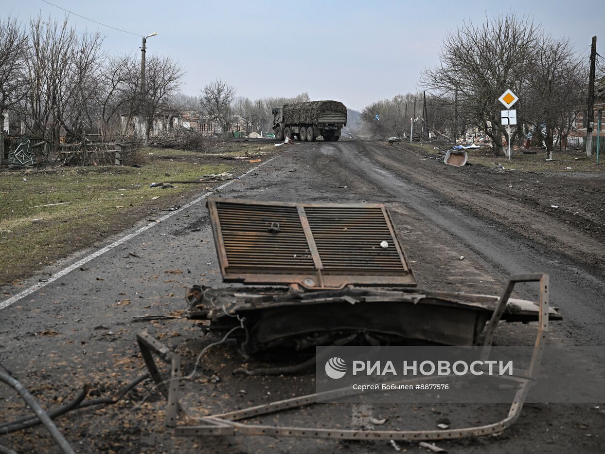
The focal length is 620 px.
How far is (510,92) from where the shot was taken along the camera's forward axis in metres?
24.4

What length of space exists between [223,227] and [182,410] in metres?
2.05

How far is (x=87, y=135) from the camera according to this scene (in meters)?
26.1

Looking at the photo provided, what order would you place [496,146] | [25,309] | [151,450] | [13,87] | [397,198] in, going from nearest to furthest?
[151,450]
[25,309]
[397,198]
[13,87]
[496,146]

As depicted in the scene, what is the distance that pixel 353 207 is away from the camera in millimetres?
6006

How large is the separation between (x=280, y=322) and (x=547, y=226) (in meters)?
7.66

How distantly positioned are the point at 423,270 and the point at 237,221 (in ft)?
10.5

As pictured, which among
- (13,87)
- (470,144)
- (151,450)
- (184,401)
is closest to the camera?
(151,450)

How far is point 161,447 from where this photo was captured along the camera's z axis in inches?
140

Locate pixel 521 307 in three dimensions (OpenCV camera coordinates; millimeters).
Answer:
(1732, 640, 4912)

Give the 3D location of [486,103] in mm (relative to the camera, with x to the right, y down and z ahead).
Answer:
(9064, -6082, 30559)

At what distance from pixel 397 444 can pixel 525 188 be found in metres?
13.2

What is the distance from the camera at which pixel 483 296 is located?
5028 mm

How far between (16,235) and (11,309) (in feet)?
15.0

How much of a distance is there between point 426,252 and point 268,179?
955 centimetres

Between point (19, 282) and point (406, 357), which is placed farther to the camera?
point (19, 282)

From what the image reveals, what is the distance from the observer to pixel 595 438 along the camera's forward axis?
12.0 feet

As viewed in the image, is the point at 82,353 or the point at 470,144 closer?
the point at 82,353

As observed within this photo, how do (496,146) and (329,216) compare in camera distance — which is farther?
(496,146)

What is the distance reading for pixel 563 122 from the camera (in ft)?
110

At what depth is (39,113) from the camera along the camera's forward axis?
28.8m

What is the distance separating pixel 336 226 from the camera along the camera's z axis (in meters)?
5.76

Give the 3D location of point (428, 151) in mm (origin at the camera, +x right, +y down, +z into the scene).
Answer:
(6487, -3914, 32084)
